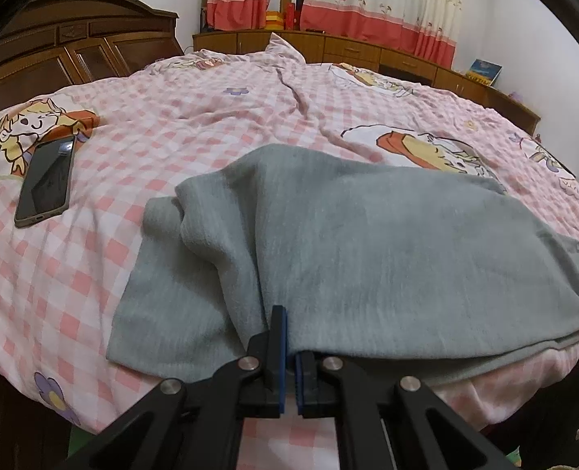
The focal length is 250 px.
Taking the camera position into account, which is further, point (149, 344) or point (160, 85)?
point (160, 85)

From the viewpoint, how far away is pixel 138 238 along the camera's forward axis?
0.510 ft

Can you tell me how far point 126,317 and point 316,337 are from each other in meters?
0.113

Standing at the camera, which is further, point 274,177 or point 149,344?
point 274,177

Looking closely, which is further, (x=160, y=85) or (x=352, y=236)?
(x=160, y=85)

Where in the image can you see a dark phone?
[47,179]

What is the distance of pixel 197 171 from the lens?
0.716 feet

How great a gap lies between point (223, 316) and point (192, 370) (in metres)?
0.036

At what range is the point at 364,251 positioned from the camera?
13.9cm

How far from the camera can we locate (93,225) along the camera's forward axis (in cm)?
15.4

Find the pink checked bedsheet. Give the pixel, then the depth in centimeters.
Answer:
[173,105], 38.5 centimeters

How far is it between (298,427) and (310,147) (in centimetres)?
28.4

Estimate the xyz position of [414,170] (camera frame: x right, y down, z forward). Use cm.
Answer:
(11.4, -6.0, 20.3)

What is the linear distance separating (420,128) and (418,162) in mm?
222

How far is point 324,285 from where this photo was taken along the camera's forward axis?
12.3cm

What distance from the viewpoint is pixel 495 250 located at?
14.8 cm

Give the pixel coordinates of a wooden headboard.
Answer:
[71,53]

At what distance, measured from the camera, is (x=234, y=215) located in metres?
0.152

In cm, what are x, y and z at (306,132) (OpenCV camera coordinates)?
(2.6, -16.0, 36.7)

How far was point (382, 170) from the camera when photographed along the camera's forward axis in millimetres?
194
